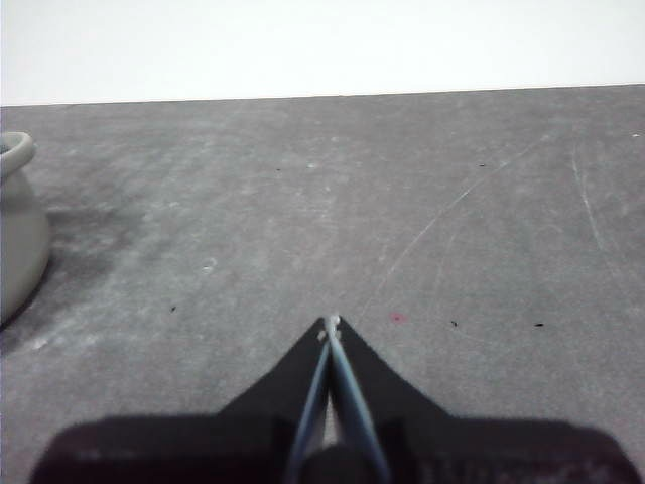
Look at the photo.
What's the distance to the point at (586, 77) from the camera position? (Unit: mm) 691 mm
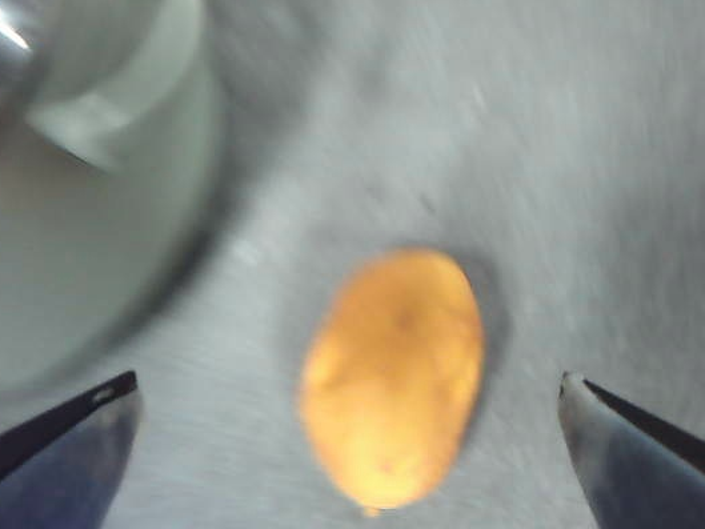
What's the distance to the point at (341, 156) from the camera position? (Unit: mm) 289 mm
